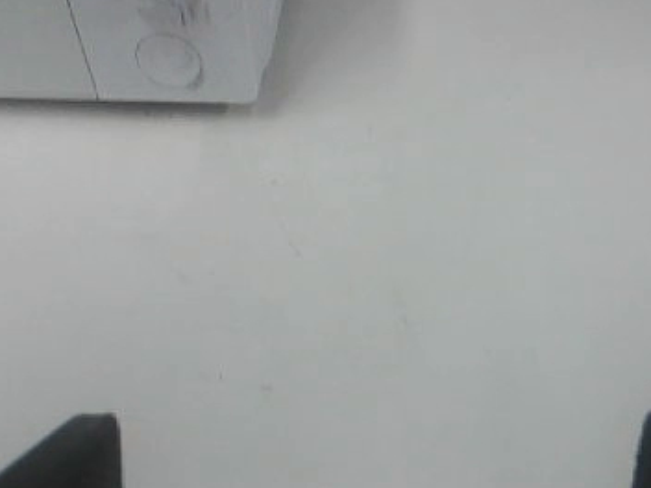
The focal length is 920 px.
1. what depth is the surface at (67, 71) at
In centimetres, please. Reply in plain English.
Maybe 52.5 cm.
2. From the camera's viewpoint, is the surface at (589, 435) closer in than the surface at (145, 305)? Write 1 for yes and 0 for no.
1
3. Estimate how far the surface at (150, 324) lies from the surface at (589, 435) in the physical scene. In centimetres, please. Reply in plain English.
approx 20.9 cm
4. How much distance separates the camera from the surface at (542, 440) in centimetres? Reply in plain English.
That's 39.4 cm.
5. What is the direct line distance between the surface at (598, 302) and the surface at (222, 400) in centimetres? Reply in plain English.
I get 18.4 cm.
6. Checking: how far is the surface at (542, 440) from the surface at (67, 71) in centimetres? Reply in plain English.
Straight line: 32.6 cm.
